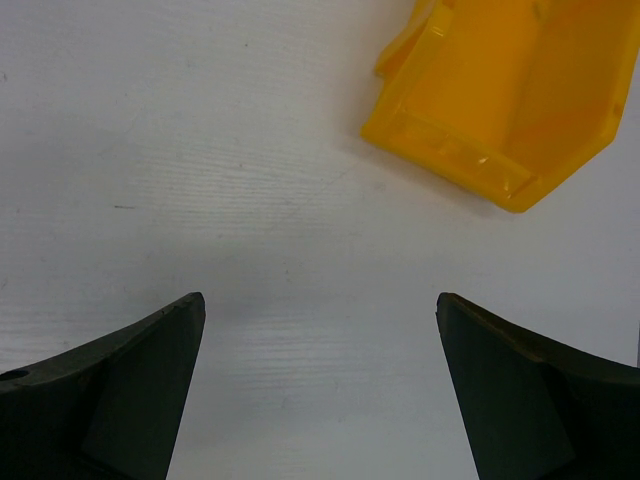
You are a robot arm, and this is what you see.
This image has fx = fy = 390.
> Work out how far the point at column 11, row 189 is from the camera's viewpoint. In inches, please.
7.4 inches
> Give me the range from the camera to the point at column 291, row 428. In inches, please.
9.2 inches
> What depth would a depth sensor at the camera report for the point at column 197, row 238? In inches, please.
8.4 inches
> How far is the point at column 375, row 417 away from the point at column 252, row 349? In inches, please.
3.6 inches
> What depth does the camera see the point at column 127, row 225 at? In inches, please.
8.0 inches
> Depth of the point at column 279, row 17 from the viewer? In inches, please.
8.7 inches
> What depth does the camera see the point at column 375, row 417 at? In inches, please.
9.8 inches
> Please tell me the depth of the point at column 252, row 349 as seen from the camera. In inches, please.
8.8 inches
